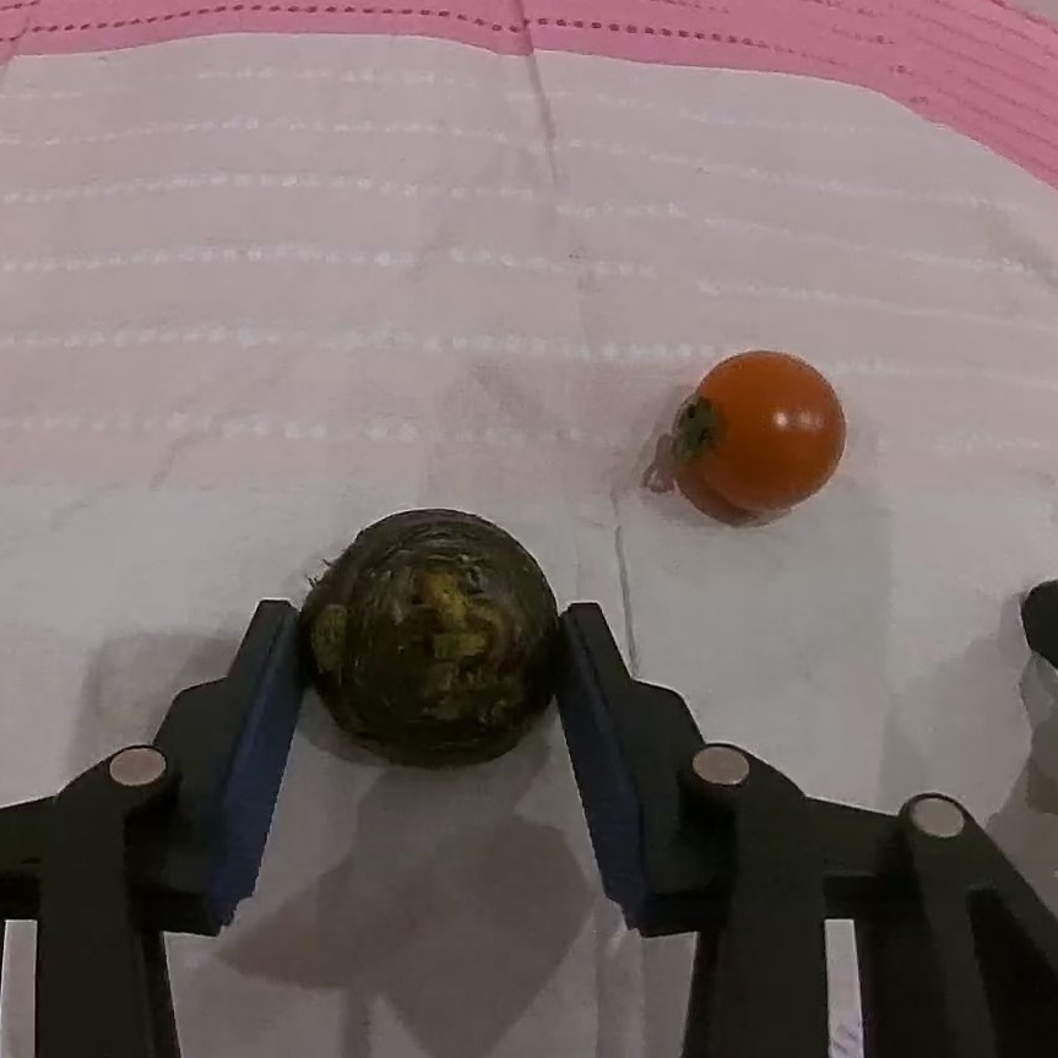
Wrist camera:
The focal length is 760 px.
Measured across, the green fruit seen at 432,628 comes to 0.038 metres.
